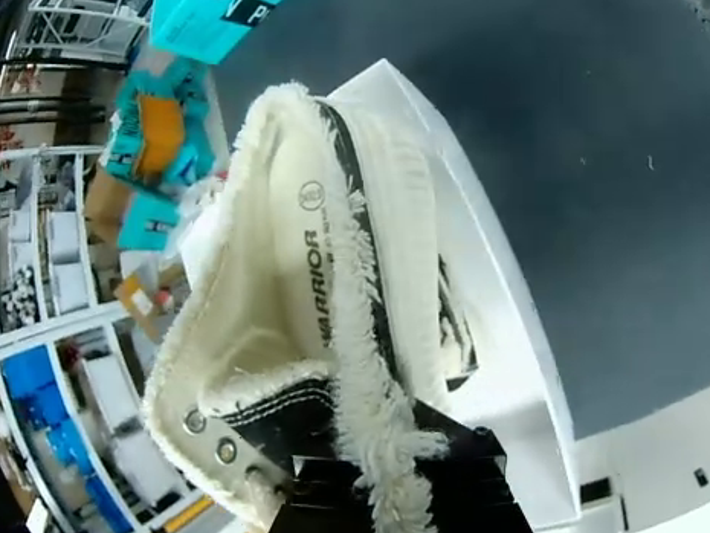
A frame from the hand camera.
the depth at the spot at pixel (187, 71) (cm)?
approx. 158 cm
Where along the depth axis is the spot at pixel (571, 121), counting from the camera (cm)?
approx. 24 cm
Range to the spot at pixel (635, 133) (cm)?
approx. 21 cm
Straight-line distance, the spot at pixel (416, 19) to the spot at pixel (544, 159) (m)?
approx. 0.23 m
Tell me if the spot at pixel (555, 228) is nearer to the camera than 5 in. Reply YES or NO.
NO
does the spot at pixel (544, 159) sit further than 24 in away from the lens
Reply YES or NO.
NO
